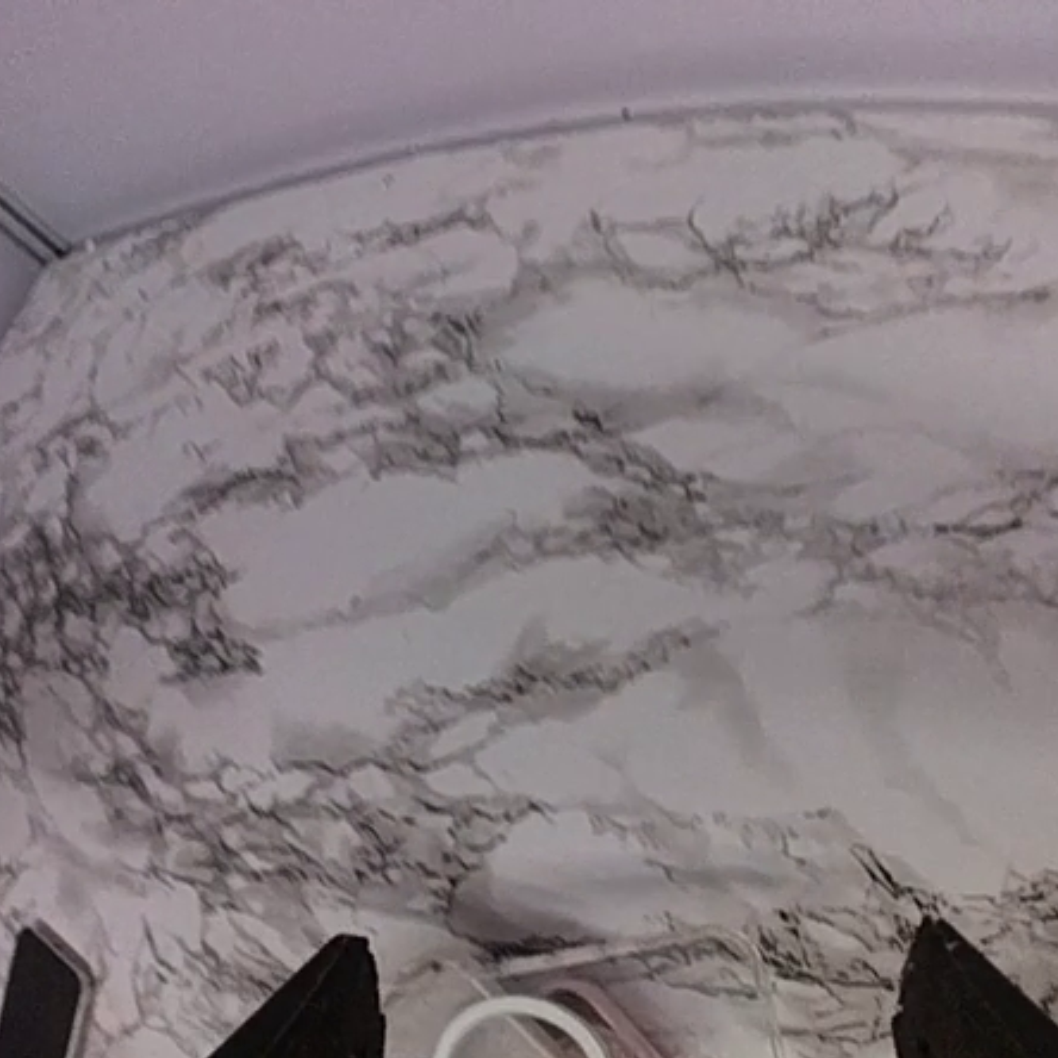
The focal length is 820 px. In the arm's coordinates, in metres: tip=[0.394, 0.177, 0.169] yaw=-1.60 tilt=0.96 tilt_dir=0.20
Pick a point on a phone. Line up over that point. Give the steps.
Phone: pixel (46, 999)
Where the gripper would land: (799, 957)
Offset right in the picture ~ -0.365 m
Offset up in the picture ~ -0.054 m
Picture right, in the arm's axes = (cos(yaw), sin(yaw)) = (cos(-1.60), sin(-1.60)) = (-0.029, -1.000)
Picture up, in the arm's axes = (-sin(yaw), cos(yaw)) = (1.000, -0.029)
Move = offset right * picture right + offset up * picture up = -0.365 * (-0.029, -1.000) + (-0.054) * (1.000, -0.029) = (-0.043, 0.367) m
New position = tip + move = (0.394, 0.177) + (-0.043, 0.367) = (0.351, 0.544) m
Distance to move = sqrt((-0.043)**2 + 0.367**2) = 0.370 m
Lined up already (within 0.02 m)? 0.370 >= 0.02, so no
